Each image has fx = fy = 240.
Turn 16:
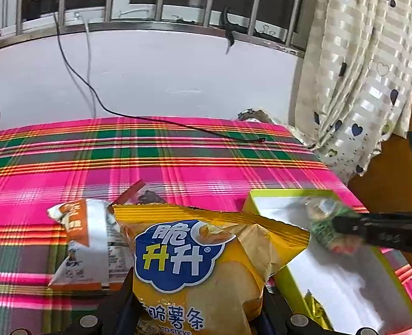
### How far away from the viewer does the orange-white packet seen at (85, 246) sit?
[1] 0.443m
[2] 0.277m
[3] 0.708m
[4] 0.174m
4

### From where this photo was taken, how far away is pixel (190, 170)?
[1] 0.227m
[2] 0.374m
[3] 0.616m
2

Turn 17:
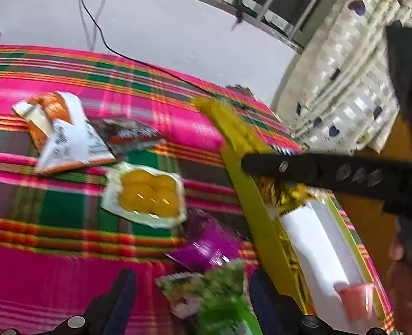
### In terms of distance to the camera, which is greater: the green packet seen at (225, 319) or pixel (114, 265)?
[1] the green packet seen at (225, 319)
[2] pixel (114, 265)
2

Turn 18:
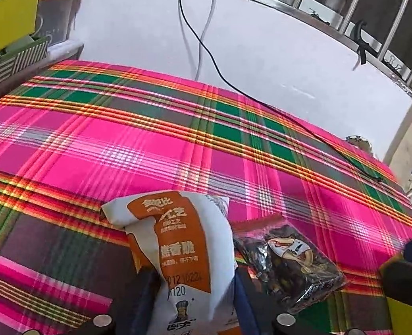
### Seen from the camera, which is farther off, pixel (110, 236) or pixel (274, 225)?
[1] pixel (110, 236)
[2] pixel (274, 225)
2

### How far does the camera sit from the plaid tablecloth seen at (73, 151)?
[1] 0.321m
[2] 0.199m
2

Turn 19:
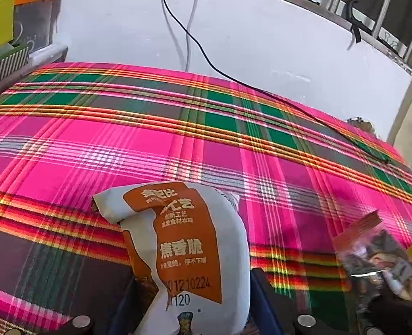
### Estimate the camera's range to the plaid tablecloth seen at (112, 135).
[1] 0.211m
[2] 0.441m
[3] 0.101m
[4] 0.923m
1

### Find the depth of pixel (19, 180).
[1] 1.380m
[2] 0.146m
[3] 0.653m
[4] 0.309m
2

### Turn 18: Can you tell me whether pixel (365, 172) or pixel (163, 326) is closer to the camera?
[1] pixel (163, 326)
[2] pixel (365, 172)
1

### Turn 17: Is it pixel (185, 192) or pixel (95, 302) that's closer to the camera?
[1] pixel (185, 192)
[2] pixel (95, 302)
2

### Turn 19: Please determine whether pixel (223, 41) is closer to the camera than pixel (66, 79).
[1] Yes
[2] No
2

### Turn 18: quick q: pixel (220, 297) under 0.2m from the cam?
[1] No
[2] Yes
2

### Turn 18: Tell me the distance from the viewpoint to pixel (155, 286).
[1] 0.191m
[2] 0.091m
2

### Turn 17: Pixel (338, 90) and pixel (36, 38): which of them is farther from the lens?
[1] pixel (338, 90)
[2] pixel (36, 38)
1

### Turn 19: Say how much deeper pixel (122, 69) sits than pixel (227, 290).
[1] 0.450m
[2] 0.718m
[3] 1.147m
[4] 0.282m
4

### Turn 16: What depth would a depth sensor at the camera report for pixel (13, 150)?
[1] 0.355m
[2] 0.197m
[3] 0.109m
1

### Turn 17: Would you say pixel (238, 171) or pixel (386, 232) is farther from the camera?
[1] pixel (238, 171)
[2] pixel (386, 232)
2

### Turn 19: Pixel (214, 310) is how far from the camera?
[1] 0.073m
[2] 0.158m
1

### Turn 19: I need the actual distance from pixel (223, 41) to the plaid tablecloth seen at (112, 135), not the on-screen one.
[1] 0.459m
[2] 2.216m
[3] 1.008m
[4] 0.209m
1

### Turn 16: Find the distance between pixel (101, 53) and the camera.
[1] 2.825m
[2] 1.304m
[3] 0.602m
3

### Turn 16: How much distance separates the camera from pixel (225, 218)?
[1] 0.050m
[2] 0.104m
2

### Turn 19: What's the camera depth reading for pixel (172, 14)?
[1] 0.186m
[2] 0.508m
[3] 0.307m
2

